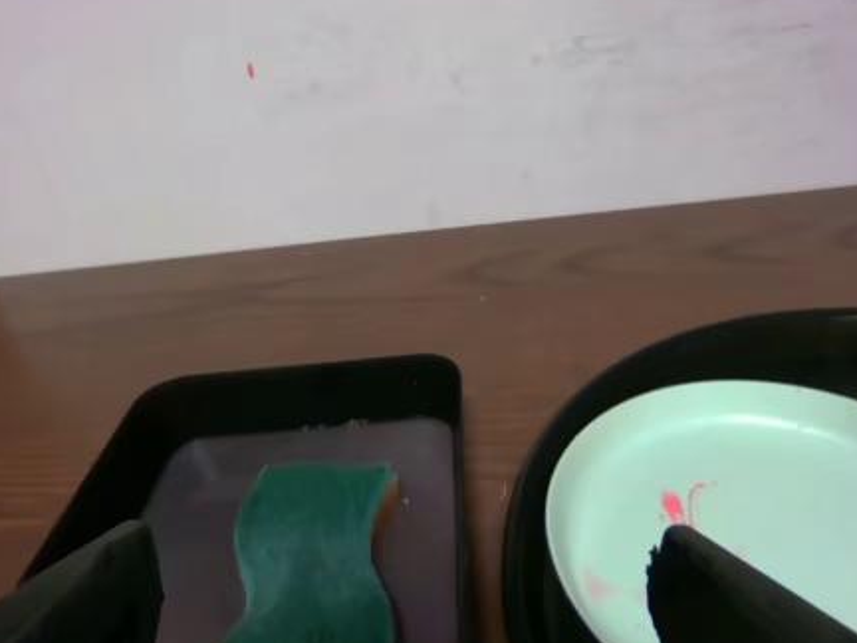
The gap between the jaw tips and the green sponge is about 167 mm.
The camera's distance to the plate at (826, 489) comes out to 286 mm.
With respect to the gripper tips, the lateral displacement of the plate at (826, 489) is 189 mm right.
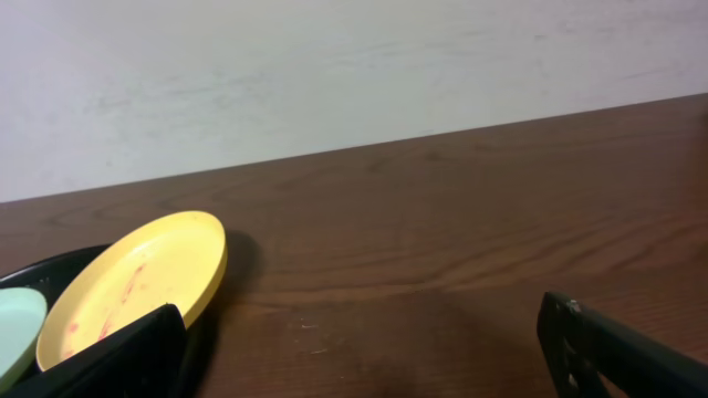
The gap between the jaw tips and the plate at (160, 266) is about 344 mm.
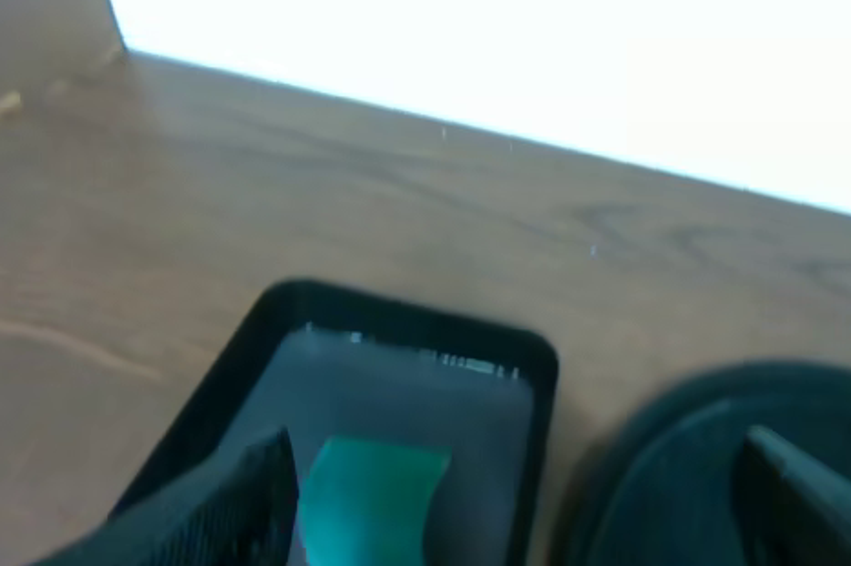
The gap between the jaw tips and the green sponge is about 227 mm.
